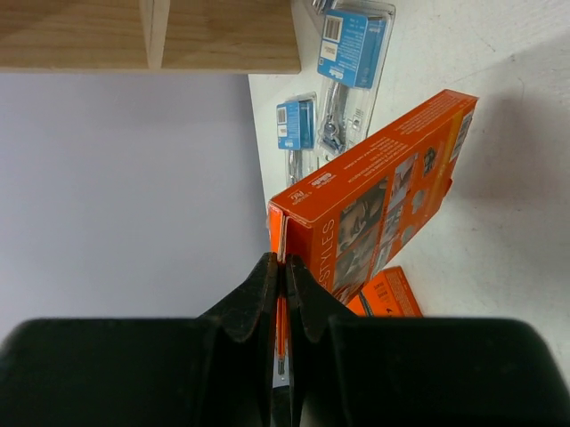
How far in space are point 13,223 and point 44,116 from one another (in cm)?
19.8

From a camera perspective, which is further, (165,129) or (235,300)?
(165,129)

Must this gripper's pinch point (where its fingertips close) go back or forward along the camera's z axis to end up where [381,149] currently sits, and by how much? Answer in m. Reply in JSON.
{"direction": "forward", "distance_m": 0.027}

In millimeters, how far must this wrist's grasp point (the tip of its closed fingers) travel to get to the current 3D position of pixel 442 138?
129

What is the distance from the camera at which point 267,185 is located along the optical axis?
71.4 cm

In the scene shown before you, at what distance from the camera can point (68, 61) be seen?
0.40m

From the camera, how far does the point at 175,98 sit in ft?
2.32

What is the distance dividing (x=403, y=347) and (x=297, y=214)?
0.11m

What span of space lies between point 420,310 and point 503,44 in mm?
247

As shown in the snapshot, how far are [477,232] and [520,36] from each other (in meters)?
0.14

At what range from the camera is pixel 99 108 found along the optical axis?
65.4 cm

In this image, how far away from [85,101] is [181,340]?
74.2 cm

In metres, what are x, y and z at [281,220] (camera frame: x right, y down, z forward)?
(-0.001, 0.003, 0.143)

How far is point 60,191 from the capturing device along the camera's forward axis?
62.9 centimetres

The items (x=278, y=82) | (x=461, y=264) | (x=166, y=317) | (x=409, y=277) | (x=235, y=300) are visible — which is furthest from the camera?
(x=166, y=317)

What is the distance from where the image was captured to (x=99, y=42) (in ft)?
1.37

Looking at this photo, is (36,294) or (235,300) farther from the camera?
(36,294)

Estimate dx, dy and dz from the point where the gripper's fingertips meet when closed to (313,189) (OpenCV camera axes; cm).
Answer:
(1.6, -2.8, 0.3)

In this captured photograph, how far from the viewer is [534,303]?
0.821 feet

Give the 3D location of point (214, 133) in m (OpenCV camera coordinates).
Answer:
(-0.146, -0.166, 0.740)

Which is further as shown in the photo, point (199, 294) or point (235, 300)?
point (199, 294)

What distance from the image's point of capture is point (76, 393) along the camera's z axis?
0.097 ft

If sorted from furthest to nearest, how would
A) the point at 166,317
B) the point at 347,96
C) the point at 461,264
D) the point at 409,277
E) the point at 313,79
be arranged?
the point at 166,317 > the point at 313,79 > the point at 347,96 > the point at 409,277 > the point at 461,264

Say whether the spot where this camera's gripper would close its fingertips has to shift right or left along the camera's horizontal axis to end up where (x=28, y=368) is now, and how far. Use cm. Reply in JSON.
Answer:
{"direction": "left", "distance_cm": 2.0}

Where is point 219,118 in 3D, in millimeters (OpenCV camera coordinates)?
(-135, -199, 744)

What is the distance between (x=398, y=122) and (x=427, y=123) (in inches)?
0.62

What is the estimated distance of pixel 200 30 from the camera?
0.46 metres
